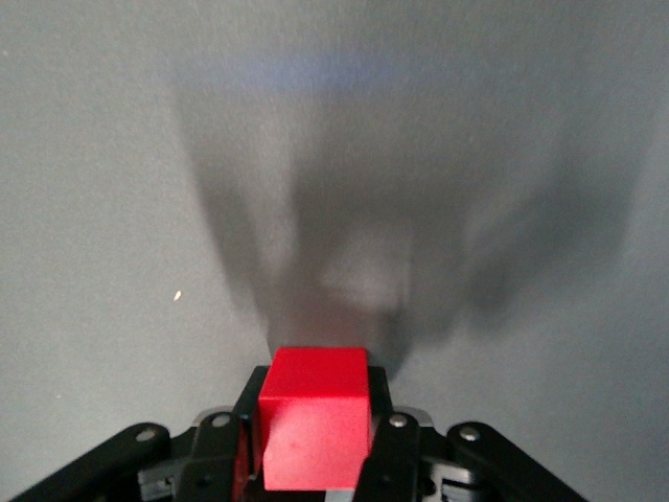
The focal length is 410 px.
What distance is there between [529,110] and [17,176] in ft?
0.541

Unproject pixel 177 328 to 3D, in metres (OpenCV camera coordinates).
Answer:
(-0.063, 0.030, 0.160)

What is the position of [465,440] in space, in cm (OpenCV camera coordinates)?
(3.4, 4.9, 10.5)

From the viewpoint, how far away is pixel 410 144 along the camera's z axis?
0.119 metres

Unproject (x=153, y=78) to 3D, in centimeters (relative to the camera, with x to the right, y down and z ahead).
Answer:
(-5.4, -5.1, 11.8)

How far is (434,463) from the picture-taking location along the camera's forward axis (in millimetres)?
105

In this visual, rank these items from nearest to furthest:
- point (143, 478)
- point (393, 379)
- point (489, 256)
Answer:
1. point (143, 478)
2. point (489, 256)
3. point (393, 379)

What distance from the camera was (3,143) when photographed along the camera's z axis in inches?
5.17

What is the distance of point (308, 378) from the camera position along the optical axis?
134mm

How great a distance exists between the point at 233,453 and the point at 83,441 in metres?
0.145

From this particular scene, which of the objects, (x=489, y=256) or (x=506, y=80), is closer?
(x=506, y=80)

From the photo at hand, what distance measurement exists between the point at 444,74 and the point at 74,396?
0.662 ft

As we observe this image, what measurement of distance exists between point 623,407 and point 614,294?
54 mm

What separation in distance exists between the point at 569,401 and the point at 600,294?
49 millimetres

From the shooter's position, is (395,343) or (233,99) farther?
(395,343)

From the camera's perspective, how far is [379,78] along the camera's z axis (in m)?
0.112

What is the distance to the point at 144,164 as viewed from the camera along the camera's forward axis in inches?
5.13

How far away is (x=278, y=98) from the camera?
11.7 cm

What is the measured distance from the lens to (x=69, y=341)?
0.551ft

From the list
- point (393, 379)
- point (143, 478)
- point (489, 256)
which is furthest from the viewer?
point (393, 379)

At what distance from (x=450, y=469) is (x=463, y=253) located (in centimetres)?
6.5

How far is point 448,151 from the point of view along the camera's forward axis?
0.391ft

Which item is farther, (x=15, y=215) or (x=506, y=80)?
(x=15, y=215)
